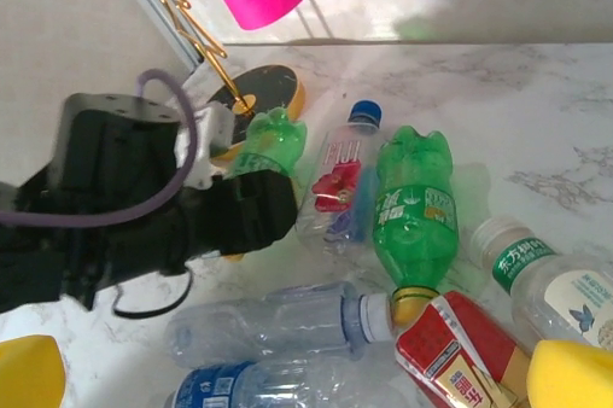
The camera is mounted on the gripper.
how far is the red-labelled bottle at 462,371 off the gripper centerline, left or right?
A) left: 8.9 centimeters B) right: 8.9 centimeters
B) right: 8.9 centimeters
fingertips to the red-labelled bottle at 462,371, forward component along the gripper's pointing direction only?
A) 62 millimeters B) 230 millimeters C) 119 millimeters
C) 119 millimeters
